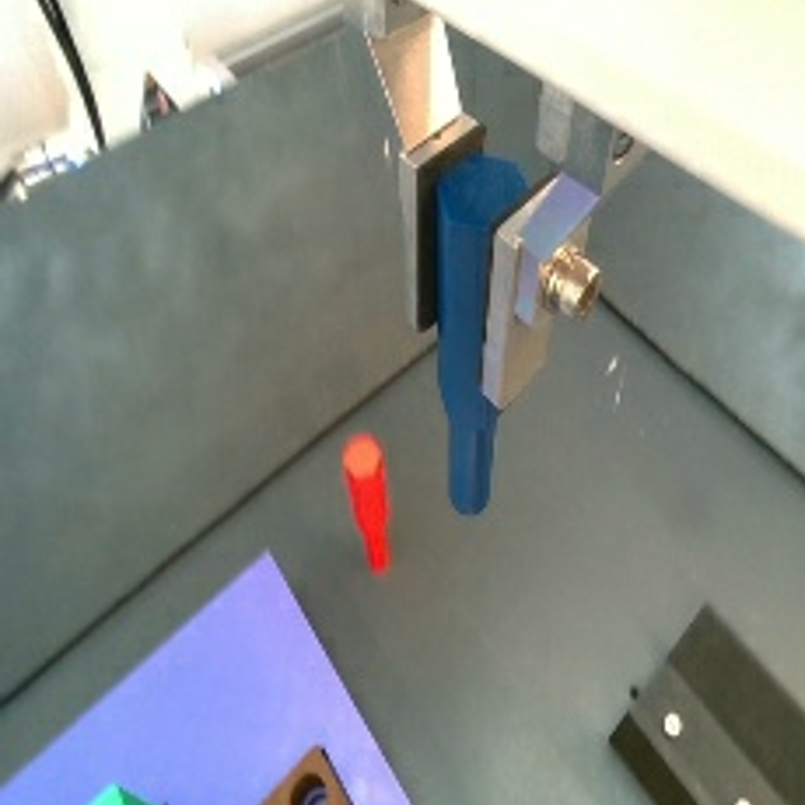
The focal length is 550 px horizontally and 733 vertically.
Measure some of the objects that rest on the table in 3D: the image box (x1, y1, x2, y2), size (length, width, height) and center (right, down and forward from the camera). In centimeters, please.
- red plastic peg: [343, 434, 392, 574], [2.4, 2.2, 9.9], [-2.0, 6.4, 36.5] cm

